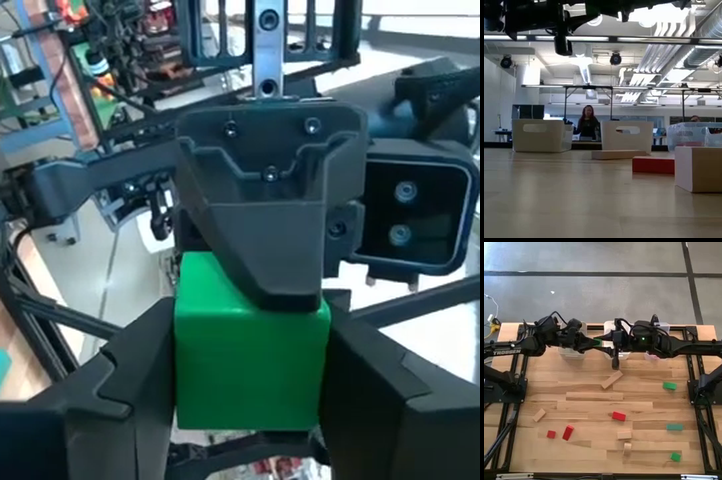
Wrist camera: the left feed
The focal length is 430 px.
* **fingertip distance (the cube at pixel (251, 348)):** 2.2 centimetres
